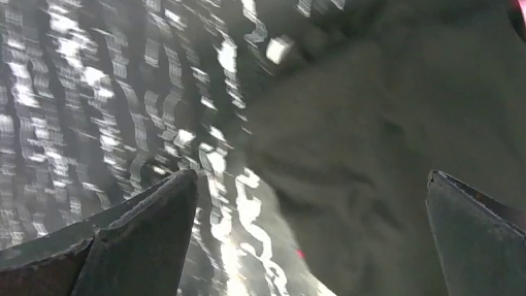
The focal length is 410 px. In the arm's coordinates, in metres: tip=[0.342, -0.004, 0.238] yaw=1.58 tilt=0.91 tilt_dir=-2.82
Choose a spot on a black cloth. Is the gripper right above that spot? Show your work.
Black cloth: at (438, 86)
Where the gripper would land: (387, 153)
Error right in the picture ≈ 0.035 m
Error up in the picture ≈ 0.045 m
Picture right, in the arm's axes = (cos(yaw), sin(yaw)) = (cos(1.58), sin(1.58)) = (-0.009, 1.000)
Picture up, in the arm's axes = (-sin(yaw), cos(yaw)) = (-1.000, -0.009)
Move = error right × picture right + error up × picture up = 0.035 × (-0.009, 1.000) + 0.045 × (-1.000, -0.009) = (-0.045, 0.035) m
Target = tip + move = (0.342, -0.004) + (-0.045, 0.035) = (0.297, 0.031) m
Distance to move = √((-0.045)² + 0.035²) = 0.057 m
Lined up (within 0.02 m)? 0.057 ≥ 0.02, so no
